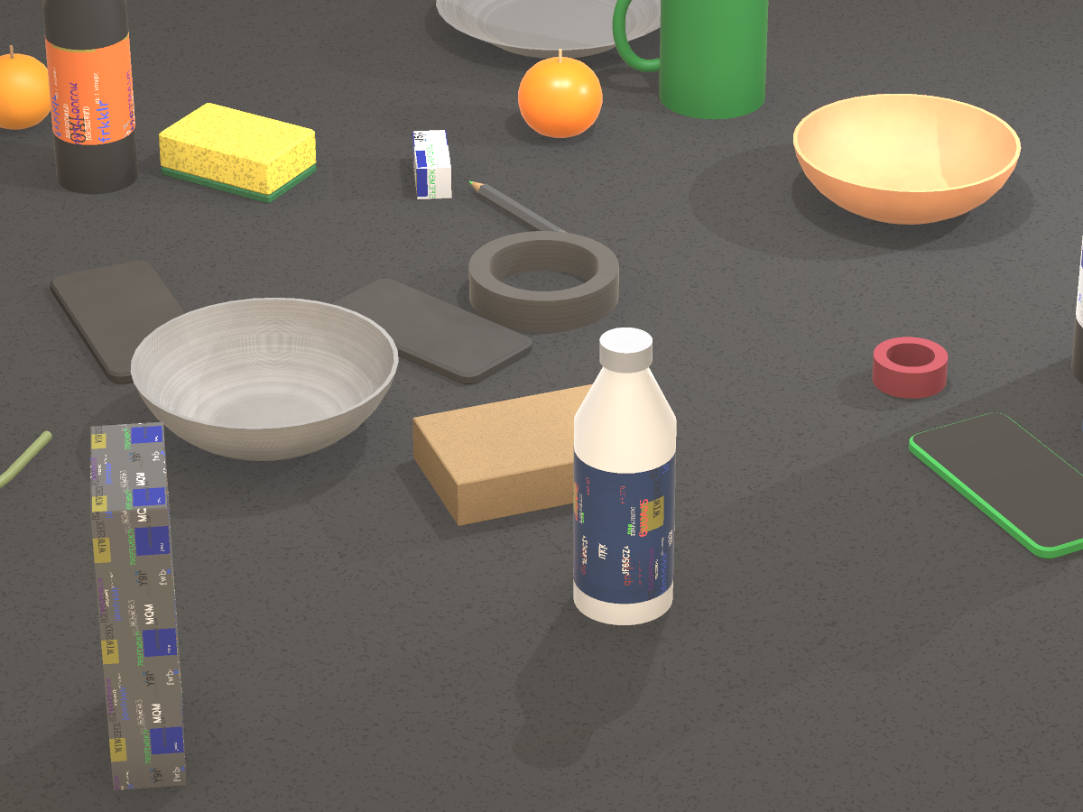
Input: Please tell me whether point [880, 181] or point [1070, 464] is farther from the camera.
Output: point [880, 181]
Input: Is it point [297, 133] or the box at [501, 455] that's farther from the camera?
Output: point [297, 133]
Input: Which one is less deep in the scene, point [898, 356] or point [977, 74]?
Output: point [898, 356]
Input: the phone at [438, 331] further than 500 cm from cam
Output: no
